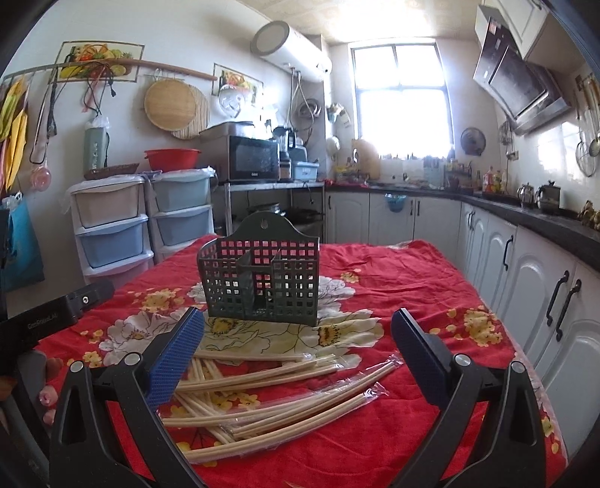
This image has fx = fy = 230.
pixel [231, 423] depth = 6.2 in.
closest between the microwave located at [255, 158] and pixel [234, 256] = Pixel [234, 256].
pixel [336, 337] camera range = 11.6 in.
